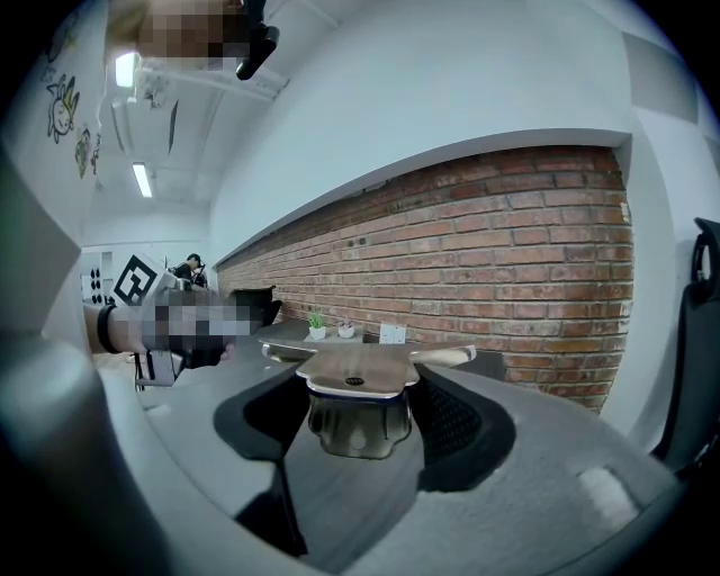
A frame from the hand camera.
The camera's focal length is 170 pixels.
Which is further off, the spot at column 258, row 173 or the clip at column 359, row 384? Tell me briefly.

The spot at column 258, row 173 is deeper.

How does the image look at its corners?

Dark, with fisheye distortion

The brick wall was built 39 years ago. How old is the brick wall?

The brick wall is 39 years old.

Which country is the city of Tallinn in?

Estonia

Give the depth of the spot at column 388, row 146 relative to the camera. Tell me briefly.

48.8 centimeters, roughly.

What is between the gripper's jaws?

A shiny silver metal object

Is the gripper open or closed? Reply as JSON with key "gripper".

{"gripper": "open"}

